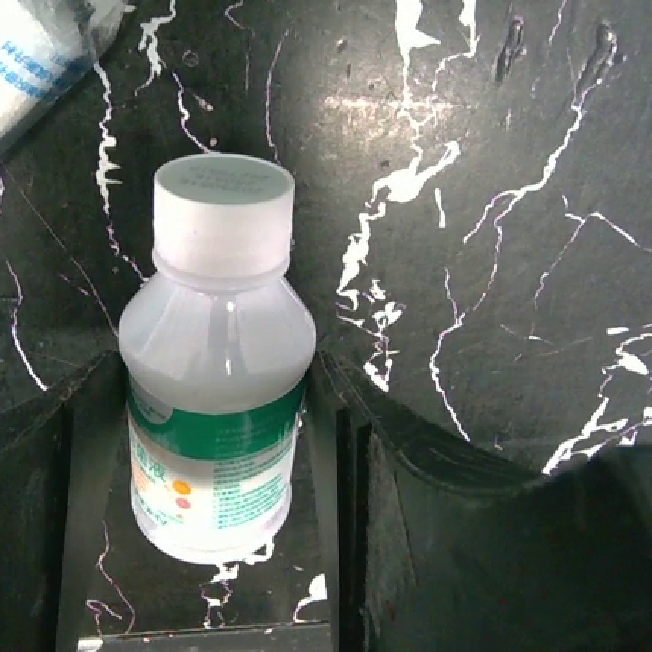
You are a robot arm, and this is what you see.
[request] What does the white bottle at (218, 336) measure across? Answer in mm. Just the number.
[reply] 41
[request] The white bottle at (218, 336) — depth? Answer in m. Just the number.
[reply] 0.122
